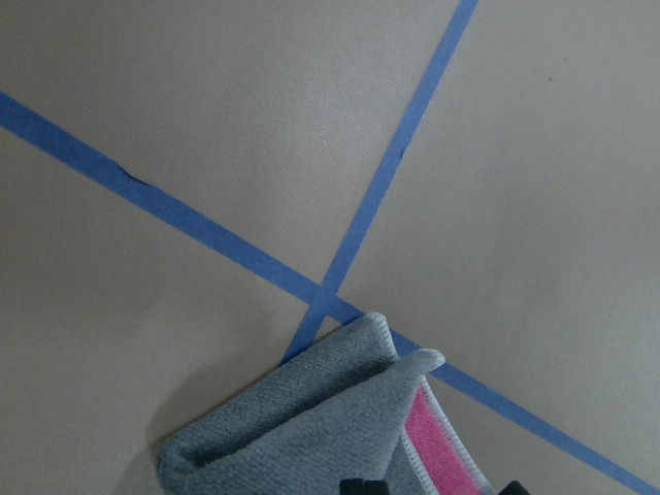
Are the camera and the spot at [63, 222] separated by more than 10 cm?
yes
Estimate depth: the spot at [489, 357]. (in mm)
278 mm
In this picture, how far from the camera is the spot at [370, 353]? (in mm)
222 mm
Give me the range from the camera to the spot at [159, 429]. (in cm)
19.2 cm
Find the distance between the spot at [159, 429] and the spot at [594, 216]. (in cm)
29.2 cm
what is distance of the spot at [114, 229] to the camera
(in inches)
7.1 in
